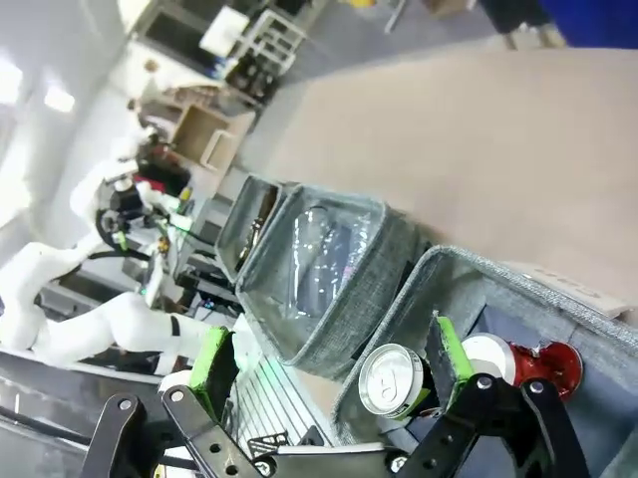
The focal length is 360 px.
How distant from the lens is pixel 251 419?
0.863m

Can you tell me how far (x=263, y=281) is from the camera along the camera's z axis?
0.641 m

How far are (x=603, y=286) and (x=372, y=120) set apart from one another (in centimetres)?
53.0

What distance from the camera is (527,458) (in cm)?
8.0

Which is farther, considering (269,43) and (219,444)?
(269,43)

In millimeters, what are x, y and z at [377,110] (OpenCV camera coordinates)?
(113, -268, 676)

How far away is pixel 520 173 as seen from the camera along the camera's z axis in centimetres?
36.6

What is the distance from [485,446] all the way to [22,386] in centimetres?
402.9

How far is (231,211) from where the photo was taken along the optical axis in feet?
2.967

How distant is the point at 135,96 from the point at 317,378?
15.454 feet

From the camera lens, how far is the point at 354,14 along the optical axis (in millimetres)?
3328

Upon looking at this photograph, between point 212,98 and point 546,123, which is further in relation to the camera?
point 212,98

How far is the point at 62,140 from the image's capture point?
3.410 metres

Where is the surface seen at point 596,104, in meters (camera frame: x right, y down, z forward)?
(0.307, -0.158, 0.298)

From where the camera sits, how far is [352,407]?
0.360 metres

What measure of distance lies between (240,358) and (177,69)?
4464 mm

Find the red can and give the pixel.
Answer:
(527, 363)

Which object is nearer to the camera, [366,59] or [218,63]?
[366,59]
